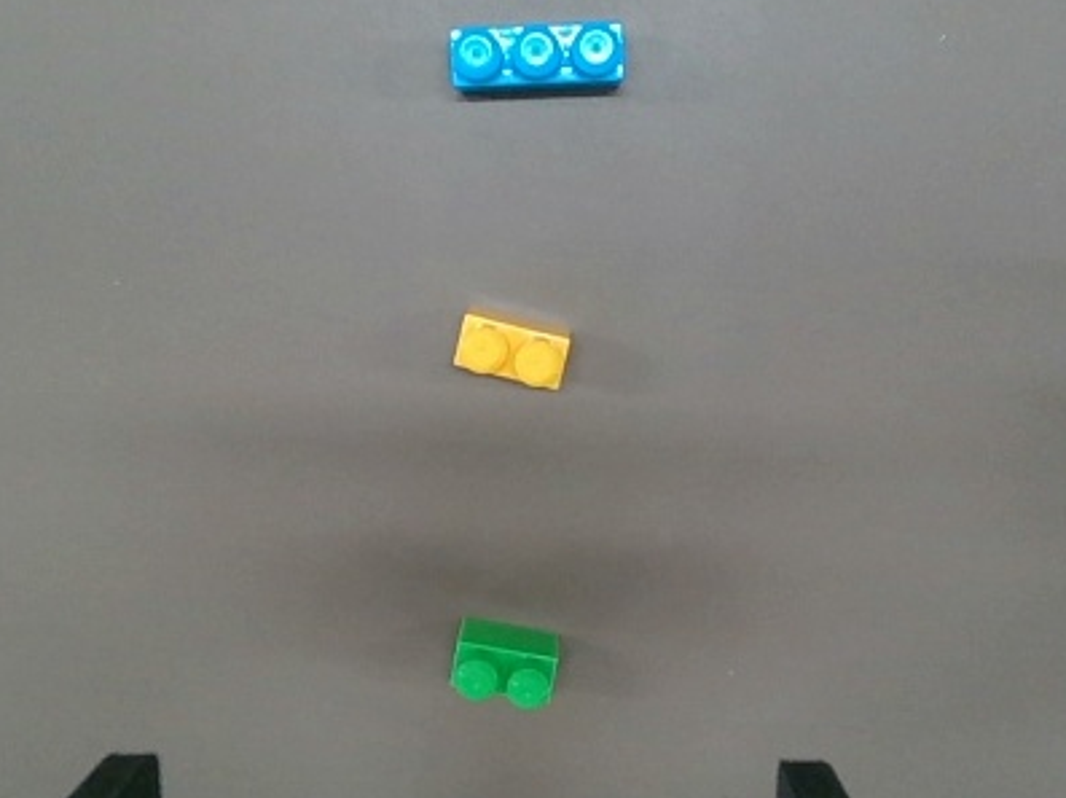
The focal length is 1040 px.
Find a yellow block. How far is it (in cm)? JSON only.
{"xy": [511, 350], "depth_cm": 59.9}
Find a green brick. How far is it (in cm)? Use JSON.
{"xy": [511, 659], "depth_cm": 63.4}
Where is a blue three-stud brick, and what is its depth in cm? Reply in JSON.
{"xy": [541, 55], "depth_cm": 55.8}
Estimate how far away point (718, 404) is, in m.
0.641
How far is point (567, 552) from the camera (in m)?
0.662
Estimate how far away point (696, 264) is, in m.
0.623
